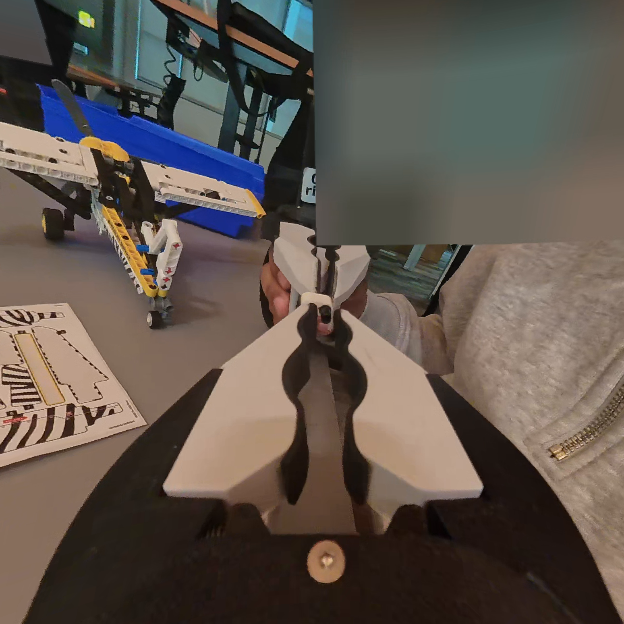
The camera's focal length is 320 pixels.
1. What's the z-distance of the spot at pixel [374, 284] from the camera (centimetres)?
311.2 centimetres, roughly.
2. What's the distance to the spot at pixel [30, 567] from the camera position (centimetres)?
The camera is 12.2 centimetres from the spot at pixel [30, 567].
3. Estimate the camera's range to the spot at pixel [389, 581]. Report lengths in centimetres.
Approximately 4.4 centimetres.
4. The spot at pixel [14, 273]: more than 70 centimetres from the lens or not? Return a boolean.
false
